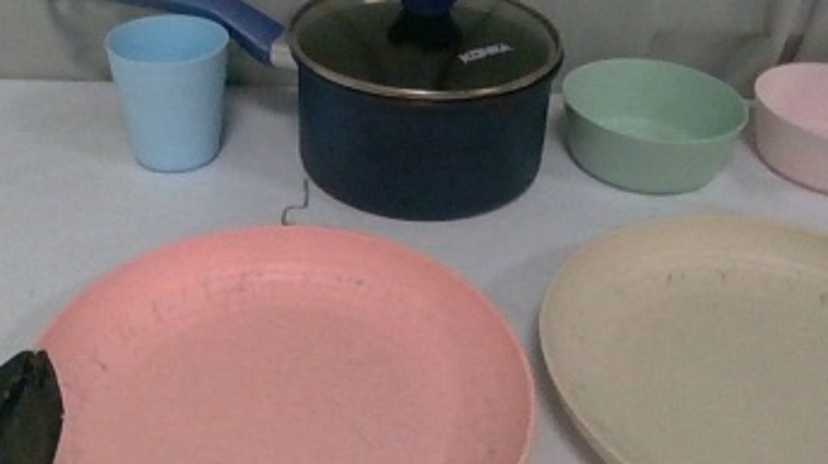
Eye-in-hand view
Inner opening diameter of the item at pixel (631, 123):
11.2 centimetres
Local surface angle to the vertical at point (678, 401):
88°
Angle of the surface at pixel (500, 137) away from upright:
6°
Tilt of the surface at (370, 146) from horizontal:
83°
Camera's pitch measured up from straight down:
55°
